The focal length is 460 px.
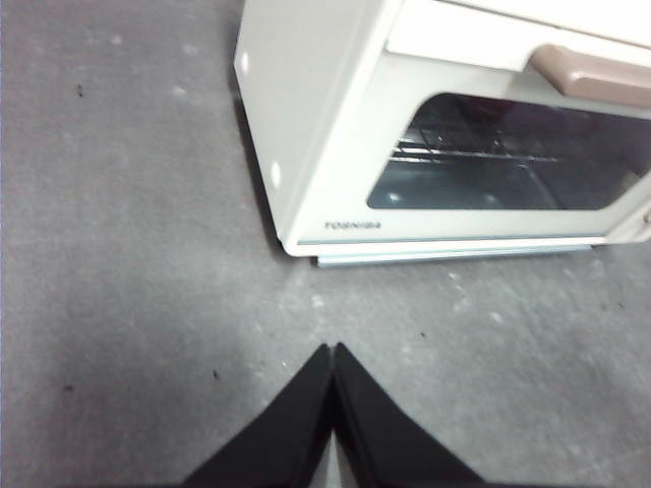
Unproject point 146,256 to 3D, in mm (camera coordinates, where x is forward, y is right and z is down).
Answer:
(302, -121, 8)

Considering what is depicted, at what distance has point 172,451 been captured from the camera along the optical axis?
0.775 ft

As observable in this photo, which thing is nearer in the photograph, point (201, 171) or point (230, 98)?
point (201, 171)

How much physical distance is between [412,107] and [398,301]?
6.33 inches

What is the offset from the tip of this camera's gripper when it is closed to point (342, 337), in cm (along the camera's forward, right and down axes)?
(18.7, 0.5, 3.3)

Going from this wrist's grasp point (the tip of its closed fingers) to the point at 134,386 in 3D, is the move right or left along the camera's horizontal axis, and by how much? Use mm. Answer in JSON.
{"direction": "left", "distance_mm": 108}

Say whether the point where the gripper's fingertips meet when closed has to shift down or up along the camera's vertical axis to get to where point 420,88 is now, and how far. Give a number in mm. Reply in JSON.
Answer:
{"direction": "up", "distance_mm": 103}

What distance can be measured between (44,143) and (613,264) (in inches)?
20.10

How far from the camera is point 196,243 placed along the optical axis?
320 mm

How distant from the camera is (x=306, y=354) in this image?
295 mm

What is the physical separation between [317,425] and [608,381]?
1.153ft

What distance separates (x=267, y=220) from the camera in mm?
354

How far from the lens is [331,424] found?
109 mm

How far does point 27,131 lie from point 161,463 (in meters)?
0.256

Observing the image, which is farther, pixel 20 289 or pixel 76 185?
pixel 76 185

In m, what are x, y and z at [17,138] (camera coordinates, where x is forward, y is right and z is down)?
(0.328, -0.223, -0.075)

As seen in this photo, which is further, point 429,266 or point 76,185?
point 429,266

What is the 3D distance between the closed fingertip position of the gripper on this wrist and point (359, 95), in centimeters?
13.3

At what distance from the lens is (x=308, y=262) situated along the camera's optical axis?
0.341 meters

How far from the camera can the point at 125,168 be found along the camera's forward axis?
0.342m

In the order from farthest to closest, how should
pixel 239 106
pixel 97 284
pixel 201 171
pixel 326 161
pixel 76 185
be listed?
1. pixel 239 106
2. pixel 201 171
3. pixel 76 185
4. pixel 97 284
5. pixel 326 161

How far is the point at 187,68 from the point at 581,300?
42.1 centimetres

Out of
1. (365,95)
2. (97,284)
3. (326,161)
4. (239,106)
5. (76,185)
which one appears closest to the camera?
(365,95)

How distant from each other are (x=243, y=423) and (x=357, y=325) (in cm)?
10.2

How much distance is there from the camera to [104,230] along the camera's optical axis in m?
0.304

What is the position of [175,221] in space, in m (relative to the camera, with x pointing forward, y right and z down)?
(0.326, -0.111, -0.017)

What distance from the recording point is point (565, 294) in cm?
41.0
